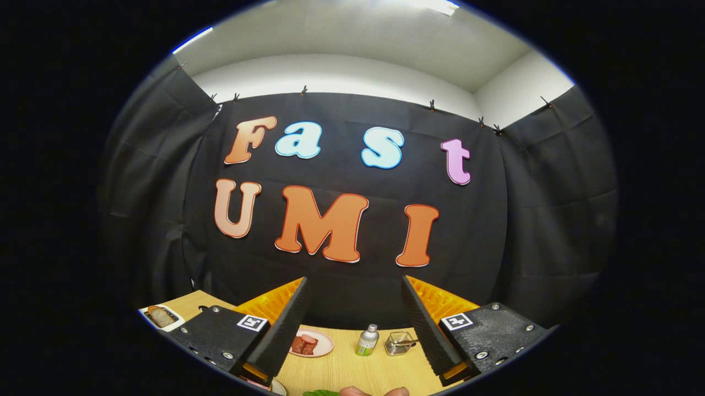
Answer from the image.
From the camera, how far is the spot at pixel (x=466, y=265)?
714 millimeters
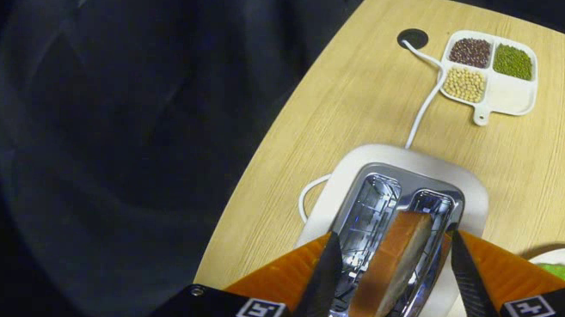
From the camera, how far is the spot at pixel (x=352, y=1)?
741 millimeters
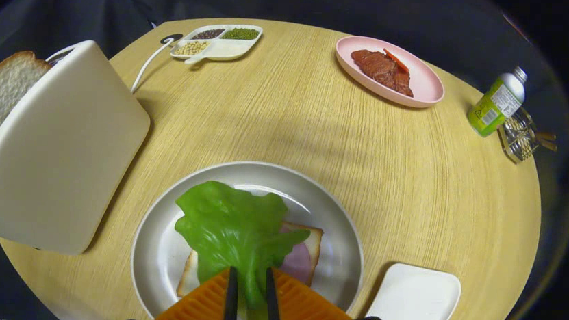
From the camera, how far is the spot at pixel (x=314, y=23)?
513 millimeters
